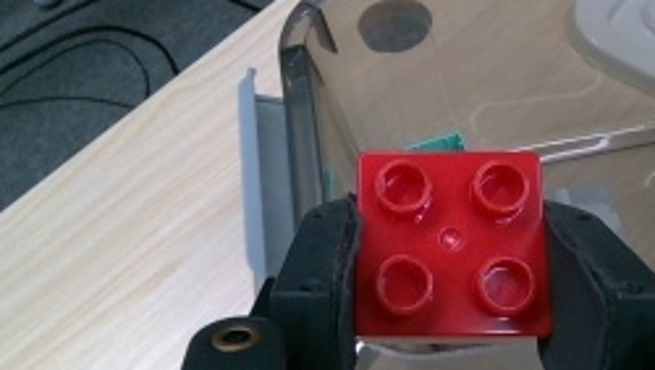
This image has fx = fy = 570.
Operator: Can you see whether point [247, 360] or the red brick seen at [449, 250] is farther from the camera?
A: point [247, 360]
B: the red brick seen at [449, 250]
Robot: B
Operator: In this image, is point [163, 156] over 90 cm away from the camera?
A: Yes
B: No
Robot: B
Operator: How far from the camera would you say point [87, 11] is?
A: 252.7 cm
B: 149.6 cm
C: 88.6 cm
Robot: B
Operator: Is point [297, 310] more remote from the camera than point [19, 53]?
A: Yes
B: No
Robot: B
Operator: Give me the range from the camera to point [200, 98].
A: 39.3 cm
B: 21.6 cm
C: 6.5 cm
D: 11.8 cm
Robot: A
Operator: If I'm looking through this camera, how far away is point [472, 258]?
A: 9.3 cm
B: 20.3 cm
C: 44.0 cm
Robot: A
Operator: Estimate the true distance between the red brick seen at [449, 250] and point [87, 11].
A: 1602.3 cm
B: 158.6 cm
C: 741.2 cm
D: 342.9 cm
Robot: B
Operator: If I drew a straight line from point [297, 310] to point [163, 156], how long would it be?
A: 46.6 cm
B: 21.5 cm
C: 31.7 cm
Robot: C
